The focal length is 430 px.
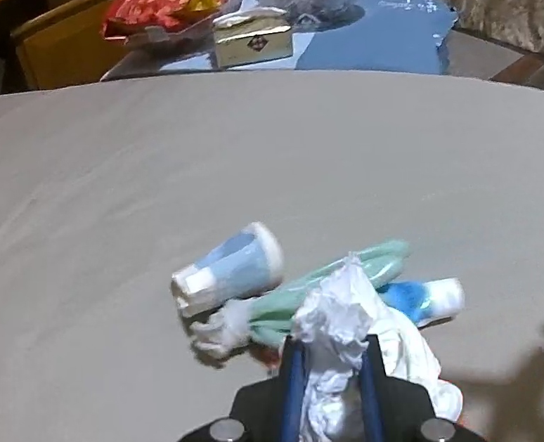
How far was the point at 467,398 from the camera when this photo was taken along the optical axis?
0.801ft

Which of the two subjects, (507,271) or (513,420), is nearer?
(513,420)

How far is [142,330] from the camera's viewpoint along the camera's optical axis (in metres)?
0.320

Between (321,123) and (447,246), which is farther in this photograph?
(321,123)

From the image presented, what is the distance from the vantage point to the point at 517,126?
1.499ft

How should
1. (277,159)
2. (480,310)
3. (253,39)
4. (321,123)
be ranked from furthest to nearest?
(253,39) > (321,123) > (277,159) > (480,310)

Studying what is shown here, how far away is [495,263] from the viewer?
32.0cm

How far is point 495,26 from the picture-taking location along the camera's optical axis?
193.7cm

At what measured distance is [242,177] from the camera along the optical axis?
439mm

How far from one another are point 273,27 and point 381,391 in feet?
2.077

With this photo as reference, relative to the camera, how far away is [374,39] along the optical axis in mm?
695

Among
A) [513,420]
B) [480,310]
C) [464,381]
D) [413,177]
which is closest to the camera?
[513,420]

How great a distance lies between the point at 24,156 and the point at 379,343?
0.608 meters

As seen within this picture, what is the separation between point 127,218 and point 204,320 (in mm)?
169

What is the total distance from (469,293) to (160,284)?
25.0cm

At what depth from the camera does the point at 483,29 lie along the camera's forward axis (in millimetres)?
2001

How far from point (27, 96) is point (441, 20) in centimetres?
95.7

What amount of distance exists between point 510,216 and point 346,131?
208 millimetres

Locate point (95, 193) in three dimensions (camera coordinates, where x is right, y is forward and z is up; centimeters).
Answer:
(-19.9, 45.8, 3.2)

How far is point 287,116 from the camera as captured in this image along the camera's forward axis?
1.696 feet

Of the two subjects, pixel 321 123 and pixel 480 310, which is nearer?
pixel 480 310

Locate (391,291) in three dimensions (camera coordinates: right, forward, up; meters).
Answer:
(0.080, 0.280, -0.048)

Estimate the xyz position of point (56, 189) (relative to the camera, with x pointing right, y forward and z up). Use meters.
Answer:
(-0.263, 0.477, 0.041)
